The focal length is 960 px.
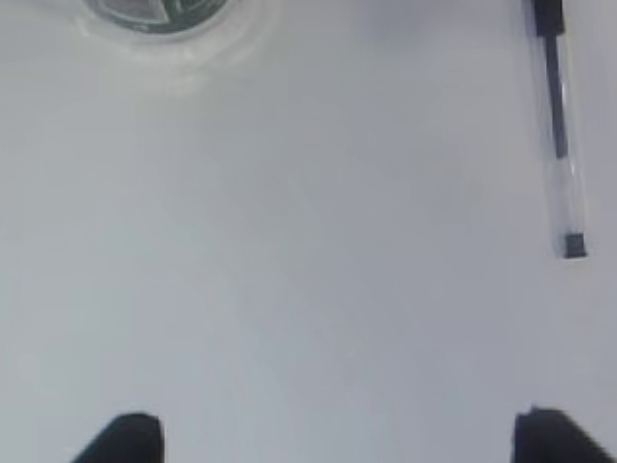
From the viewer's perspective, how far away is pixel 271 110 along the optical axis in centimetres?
34.7

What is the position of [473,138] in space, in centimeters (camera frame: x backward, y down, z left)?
(-35.1, -3.4, -6.0)

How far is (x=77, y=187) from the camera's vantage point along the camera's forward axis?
34.1 cm

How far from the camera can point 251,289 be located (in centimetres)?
34.3

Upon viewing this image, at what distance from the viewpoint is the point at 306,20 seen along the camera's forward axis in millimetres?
350

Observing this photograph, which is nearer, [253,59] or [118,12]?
[118,12]

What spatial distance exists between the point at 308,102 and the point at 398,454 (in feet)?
0.426

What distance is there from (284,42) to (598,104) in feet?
0.386

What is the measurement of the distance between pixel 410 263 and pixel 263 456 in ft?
0.282

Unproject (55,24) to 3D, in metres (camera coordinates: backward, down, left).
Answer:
(-0.344, -0.073, 0.090)

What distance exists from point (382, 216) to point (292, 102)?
53 mm

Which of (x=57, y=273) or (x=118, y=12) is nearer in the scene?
(x=118, y=12)

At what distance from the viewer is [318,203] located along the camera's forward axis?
347 millimetres

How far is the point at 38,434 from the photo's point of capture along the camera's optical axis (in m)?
0.336

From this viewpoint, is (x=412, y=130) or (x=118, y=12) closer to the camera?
(x=118, y=12)

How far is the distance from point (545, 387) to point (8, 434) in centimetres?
19.0

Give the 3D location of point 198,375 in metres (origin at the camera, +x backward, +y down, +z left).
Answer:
(-0.341, 0.051, 0.039)

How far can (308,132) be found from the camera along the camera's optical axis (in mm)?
348

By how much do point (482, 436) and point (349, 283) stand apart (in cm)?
7.3

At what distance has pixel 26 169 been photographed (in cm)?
34.1

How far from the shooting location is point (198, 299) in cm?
34.2
